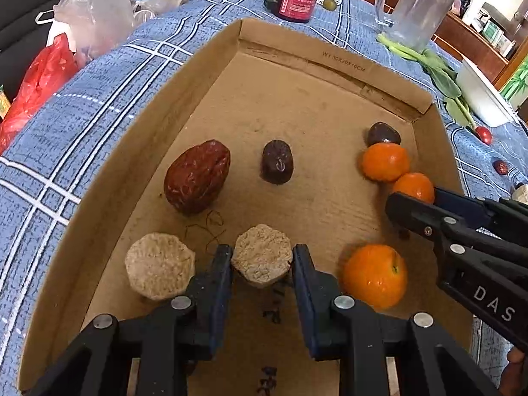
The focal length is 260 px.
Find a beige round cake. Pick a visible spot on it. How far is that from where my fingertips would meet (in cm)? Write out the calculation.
Where the fingertips would meet: pixel (262, 251), depth ≈ 13.1 cm
Beige round cake: pixel (261, 252), depth ≈ 11.2 cm
Ahead = object depth - fingertip depth = 11.2 - 13.1 = -1.9 cm
Right of the fingertips ≈ 0.0 cm
Down from the fingertips ≈ -0.5 cm
Straight-line distance = sqrt(ahead^2 + right^2 + down^2) = sqrt((-1.9)^2 + 0.0^2 + (-0.5)^2) = 2.0 cm
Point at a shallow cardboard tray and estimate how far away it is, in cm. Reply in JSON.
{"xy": [333, 61], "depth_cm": 21.7}
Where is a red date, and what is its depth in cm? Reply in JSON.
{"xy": [197, 174], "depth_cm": 12.5}
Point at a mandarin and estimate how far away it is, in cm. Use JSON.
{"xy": [374, 274], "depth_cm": 11.2}
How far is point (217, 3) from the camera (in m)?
0.28
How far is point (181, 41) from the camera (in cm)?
21.1
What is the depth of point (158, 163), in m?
0.15
